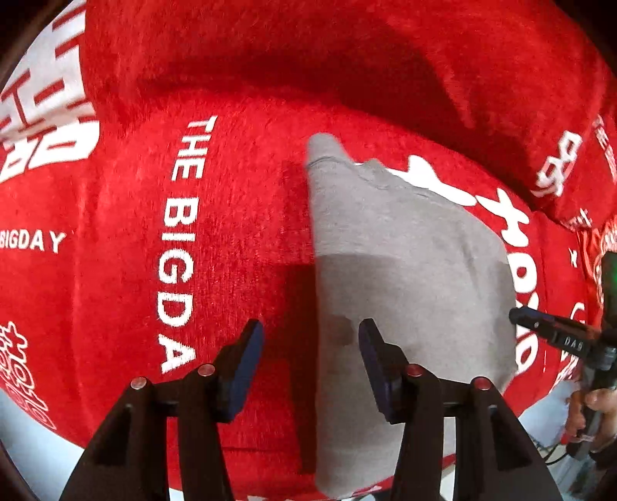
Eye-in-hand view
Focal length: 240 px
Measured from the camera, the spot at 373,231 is 6.7 inches away.
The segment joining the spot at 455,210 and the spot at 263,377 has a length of 9.8 inches.
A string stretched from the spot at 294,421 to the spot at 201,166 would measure 10.4 inches.
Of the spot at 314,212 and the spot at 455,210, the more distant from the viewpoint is the spot at 455,210.
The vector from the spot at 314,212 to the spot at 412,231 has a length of 3.4 inches.
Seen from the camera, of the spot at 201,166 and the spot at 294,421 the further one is the spot at 201,166.
